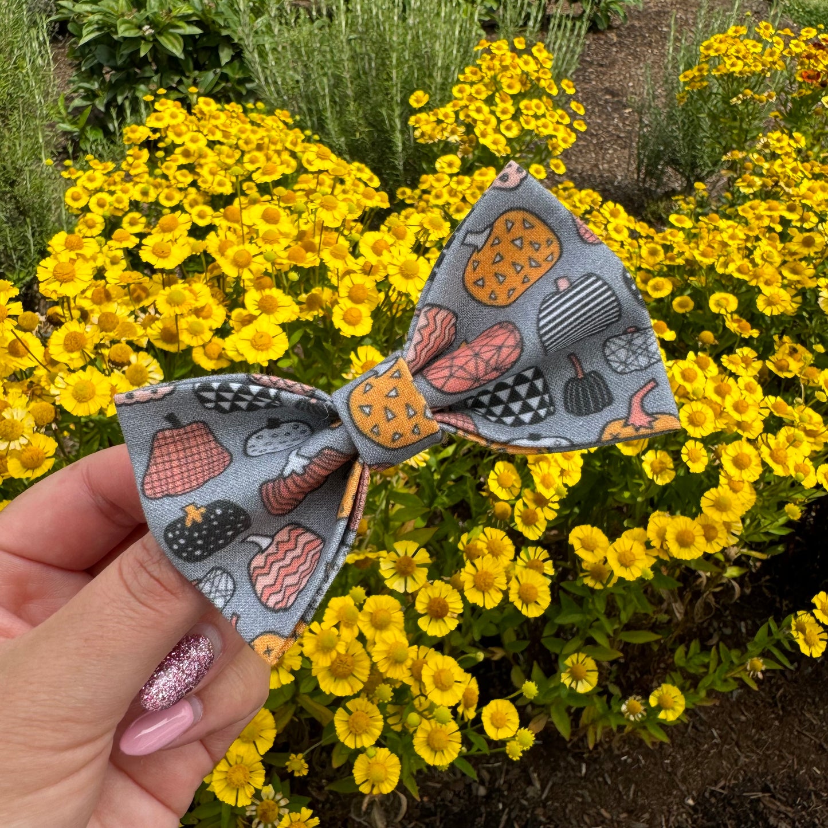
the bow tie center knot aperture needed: 18 millimeters
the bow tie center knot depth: 196 millimeters
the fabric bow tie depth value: 209 millimeters
